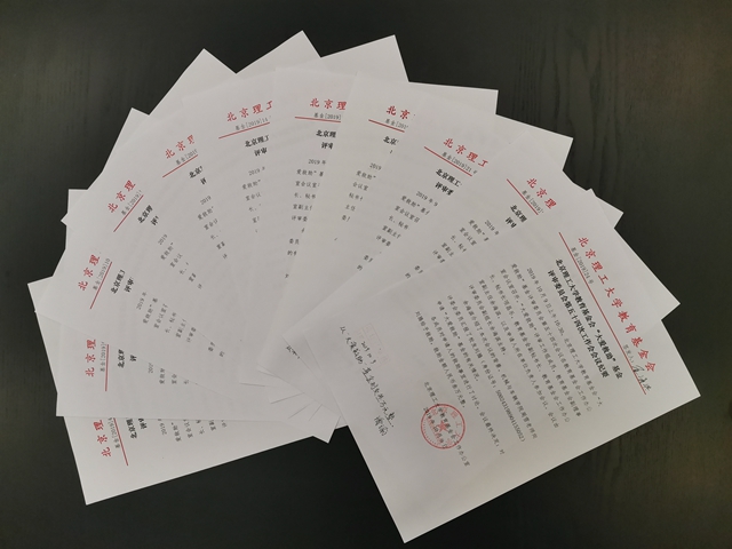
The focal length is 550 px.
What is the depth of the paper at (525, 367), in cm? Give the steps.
Edges: (355, 435), (644, 291)
Physical size ≈ 29.4 cm
Size in the image = √((644 - 355)² + (435 - 291)²) = 323 px
Distance = focal length · physical size / size in the image = 550 · 29.4 / 323 = 50.1 cm
